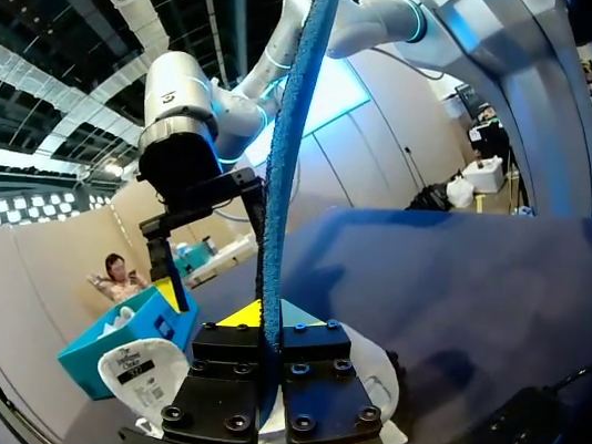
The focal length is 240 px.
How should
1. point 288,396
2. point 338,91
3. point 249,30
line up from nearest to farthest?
point 288,396 → point 338,91 → point 249,30

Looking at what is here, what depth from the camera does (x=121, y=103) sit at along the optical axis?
11.958ft

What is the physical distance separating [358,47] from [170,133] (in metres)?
0.391

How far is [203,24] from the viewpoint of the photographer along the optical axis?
3.091 m

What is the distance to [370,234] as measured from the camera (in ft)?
1.844

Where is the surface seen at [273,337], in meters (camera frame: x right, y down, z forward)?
(-0.008, 0.043, 0.080)

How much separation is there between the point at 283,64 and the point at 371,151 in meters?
1.959

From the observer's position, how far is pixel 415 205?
7.280 ft

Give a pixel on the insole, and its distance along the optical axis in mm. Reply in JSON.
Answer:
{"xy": [282, 162], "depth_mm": 65}

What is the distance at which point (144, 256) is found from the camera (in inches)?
89.65

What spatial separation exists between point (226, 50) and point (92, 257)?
16.570ft

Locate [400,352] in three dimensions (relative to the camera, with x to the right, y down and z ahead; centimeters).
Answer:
(11.8, 14.3, 21.1)

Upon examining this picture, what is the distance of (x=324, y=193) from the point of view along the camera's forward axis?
2.235 meters

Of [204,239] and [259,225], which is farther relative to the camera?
[204,239]

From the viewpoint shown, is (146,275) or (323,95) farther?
(146,275)

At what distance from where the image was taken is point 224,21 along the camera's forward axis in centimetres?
326.2

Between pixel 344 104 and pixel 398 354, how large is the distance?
5.397 ft

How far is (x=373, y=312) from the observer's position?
11.93 inches
